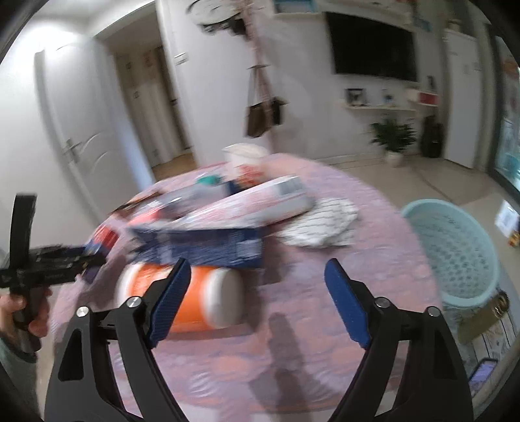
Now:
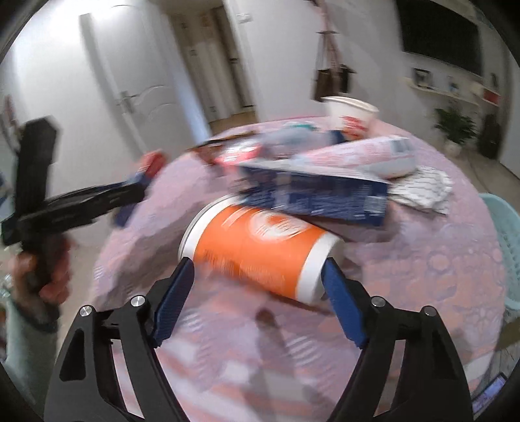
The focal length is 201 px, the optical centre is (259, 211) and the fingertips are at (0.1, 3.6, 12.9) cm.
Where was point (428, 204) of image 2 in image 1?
[317, 241]
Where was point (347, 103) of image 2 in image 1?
[238, 152]
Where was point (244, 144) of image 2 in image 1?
[149, 206]
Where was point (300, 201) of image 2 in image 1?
[181, 255]
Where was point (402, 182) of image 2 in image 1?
[296, 221]
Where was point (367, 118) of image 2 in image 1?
[259, 163]
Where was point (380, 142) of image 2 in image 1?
[265, 188]
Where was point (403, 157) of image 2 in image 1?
[292, 198]
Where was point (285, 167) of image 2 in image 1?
[168, 226]
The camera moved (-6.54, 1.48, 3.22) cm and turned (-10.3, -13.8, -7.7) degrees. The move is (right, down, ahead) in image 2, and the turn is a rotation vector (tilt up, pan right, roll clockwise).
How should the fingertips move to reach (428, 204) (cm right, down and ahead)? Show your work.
In image 1: (317, 241)
Lens distortion: too large to triangulate
Estimated depth ~ 16.0 cm
Right of the camera ~ 18.4 cm
Down from the camera ~ -0.8 cm
Offset = (right, down, depth) - fingertips = (18.4, -0.8, 16.0) - (0.1, 3.6, 12.9) = (18.3, -4.4, 3.1) cm
Between the fingers? no
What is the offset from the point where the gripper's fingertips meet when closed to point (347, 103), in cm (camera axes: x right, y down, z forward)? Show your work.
In image 1: (238, 152)
Lens distortion: too large to triangulate
Estimated depth ~ 22.1 cm
Right of the camera ~ 11.7 cm
Down from the camera ~ -14.4 cm
Offset = (right, down, depth) - fingertips = (11.7, -14.4, 22.1) - (0.1, 3.6, 12.9) = (11.6, -18.0, 9.2) cm
Between the fingers? no
